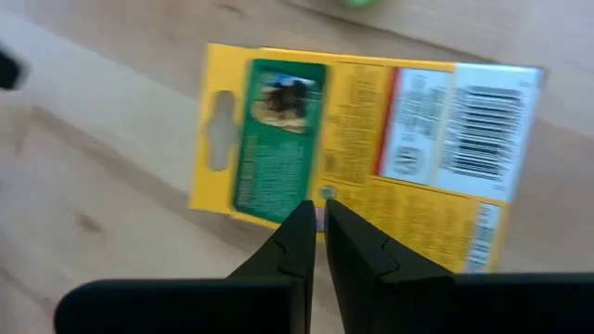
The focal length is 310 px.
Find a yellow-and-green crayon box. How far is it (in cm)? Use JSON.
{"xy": [367, 149], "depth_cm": 10.7}
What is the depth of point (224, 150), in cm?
12.5
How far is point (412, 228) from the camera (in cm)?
10.3
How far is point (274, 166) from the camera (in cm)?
11.9
